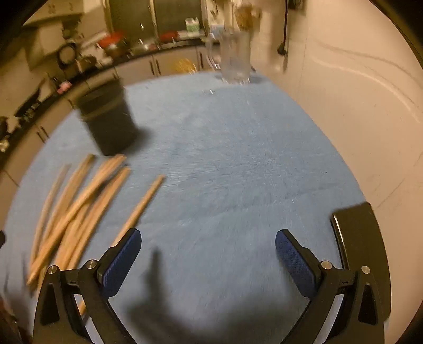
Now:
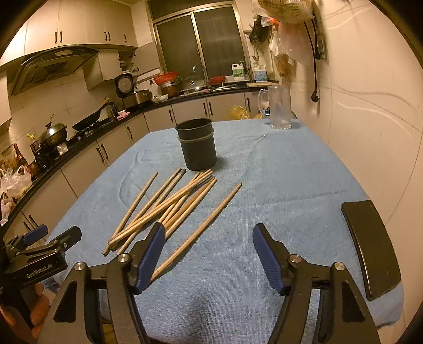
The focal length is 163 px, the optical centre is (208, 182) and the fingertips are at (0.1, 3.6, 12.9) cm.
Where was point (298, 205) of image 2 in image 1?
[260, 218]
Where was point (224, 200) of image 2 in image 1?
[133, 212]
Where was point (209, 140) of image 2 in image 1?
[116, 110]
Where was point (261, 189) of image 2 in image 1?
[196, 186]
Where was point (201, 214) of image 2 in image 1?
[104, 241]
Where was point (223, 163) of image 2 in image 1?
[144, 139]
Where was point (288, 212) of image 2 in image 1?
[241, 237]
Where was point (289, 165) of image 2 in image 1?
[246, 135]
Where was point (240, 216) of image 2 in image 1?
[157, 246]
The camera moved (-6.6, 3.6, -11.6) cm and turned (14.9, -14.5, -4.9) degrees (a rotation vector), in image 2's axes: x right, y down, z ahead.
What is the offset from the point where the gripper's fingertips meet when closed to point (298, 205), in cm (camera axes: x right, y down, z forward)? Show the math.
In image 1: (260, 218)
Lens distortion: large, but it mostly cancels out here
With the camera's turn undone = (260, 218) rotated by (-14.9, 14.5, 4.9) degrees = (314, 283)
Disparity in y = 283 - 205 = 78 px
Pixels from centre = 283 - 182 = 101 px
Depth = (focal length · move down - pixels from centre · move ahead) / disparity = (163 · 3.6 - 101 · (-11.6)) / 78 = (586.8 - (-1171.6)) / 78 = 1758.4 / 78 = 22.5 cm
Right of the camera ≈ 14.0 cm
Down from the camera ≈ 3.5 cm
From the fingertips = (right, down, depth) - fingertips = (14.0, 3.5, 22.5) - (0.1, 3.6, 12.9) = (13.9, -0.1, 9.6) cm
Between the fingers? no
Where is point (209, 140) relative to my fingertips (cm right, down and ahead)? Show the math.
In image 1: (116, 110)
Lens distortion: too large to triangulate
Depth ≈ 33.2 cm
Right of the camera ≈ 0.1 cm
Down from the camera ≈ -8.9 cm
From the fingertips = (right, down, depth) - fingertips = (0.1, -8.9, 33.2) - (0.1, 3.6, 12.9) = (0.0, -12.5, 20.3) cm
Between the fingers? no
